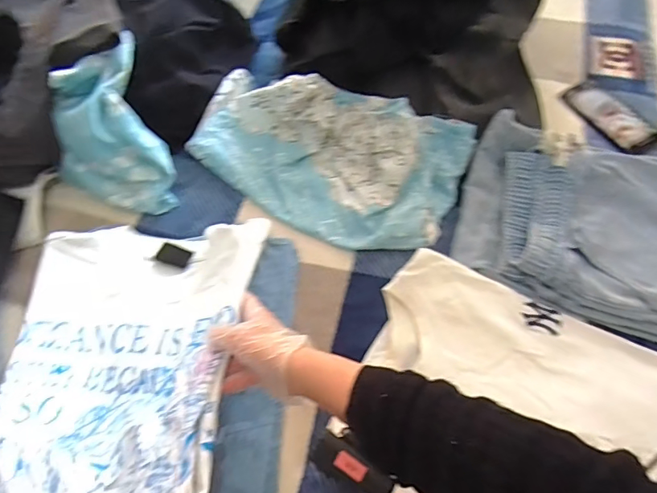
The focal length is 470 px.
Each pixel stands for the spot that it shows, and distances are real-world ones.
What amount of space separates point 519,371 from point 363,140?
1.175ft

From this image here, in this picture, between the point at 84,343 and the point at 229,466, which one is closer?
the point at 229,466

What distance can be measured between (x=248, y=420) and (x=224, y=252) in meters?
0.196

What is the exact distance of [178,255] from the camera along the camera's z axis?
2.047 ft

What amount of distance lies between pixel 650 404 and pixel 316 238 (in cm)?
43.7

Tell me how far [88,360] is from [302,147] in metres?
0.401

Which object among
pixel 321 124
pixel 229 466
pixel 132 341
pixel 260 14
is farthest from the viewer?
pixel 260 14

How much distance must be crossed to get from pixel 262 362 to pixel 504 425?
0.698ft

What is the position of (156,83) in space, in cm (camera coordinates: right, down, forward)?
(-24.6, -23.3, 67.5)

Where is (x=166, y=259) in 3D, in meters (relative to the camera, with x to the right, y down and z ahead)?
(-0.213, 0.017, 0.622)

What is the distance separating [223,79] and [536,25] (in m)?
0.496

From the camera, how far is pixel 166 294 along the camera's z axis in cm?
59.7

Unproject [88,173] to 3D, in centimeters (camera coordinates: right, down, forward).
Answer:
(-33.4, -10.2, 65.7)

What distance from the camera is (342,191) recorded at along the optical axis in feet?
2.167

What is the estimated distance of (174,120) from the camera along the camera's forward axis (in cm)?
69.6

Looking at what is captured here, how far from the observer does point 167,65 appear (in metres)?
0.686

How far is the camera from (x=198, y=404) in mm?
446

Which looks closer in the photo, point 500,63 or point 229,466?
point 229,466

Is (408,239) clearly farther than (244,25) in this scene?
No

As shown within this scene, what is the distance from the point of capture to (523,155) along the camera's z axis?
0.657 metres

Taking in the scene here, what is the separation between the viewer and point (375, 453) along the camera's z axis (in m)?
0.363

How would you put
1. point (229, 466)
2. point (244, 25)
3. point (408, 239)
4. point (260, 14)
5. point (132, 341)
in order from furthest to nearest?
point (260, 14) > point (244, 25) > point (408, 239) > point (132, 341) > point (229, 466)

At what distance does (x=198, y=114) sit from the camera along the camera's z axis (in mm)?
721
